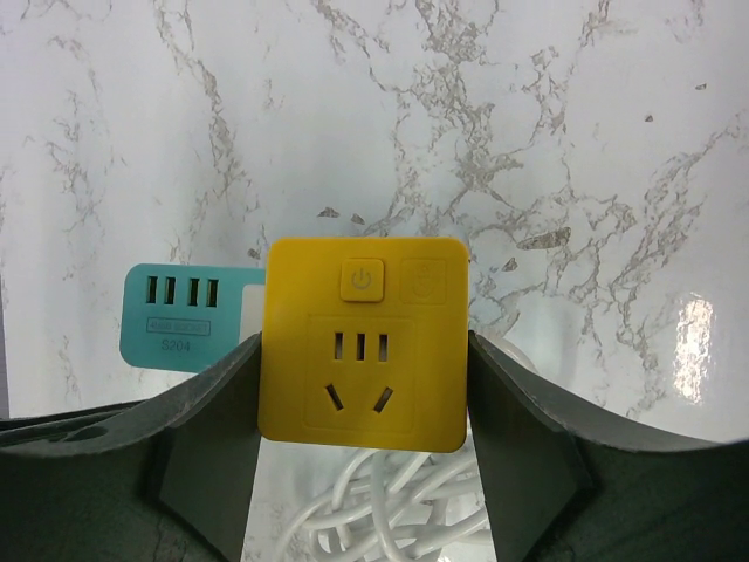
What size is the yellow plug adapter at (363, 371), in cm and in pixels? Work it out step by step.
Real size ≈ 5.7 cm
Edges: (362, 446), (365, 238)
Size in pixels = √((365 − 362)² + (446 − 238)²) = 208 px
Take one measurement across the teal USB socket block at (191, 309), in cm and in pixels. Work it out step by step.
Real size ≈ 4.7 cm
Edges: (189, 371), (194, 266)
Size in pixels = √((194 − 189)² + (371 − 266)²) = 105 px
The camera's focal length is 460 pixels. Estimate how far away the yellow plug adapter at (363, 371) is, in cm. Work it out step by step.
Depth = focal length × real size / size in pixels = 460 × 5.7 / 208 = 12.6 cm
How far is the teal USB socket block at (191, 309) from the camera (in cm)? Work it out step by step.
Depth = focal length × real size / size in pixels = 460 × 4.7 / 105 = 20.6 cm
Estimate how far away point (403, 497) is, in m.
0.255
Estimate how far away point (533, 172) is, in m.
0.233
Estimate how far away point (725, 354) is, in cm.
20.8
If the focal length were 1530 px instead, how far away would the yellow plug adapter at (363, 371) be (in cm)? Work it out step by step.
Depth = focal length × real size / size in pixels = 1530 × 5.7 / 208 = 41.9 cm
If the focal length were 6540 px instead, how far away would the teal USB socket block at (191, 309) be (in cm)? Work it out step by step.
Depth = focal length × real size / size in pixels = 6540 × 4.7 / 105 = 292.7 cm
